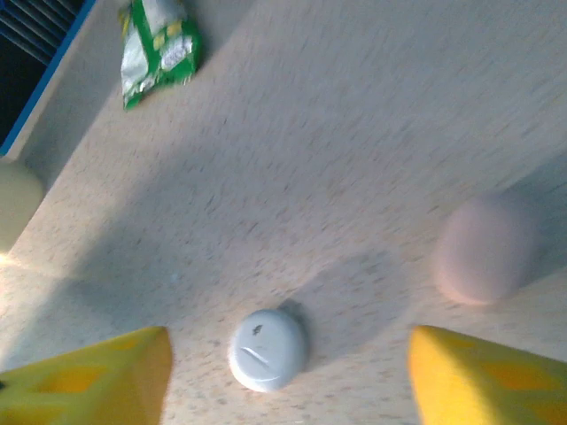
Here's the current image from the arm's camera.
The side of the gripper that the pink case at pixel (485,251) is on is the right.
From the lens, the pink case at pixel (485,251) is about 17.1 cm away.
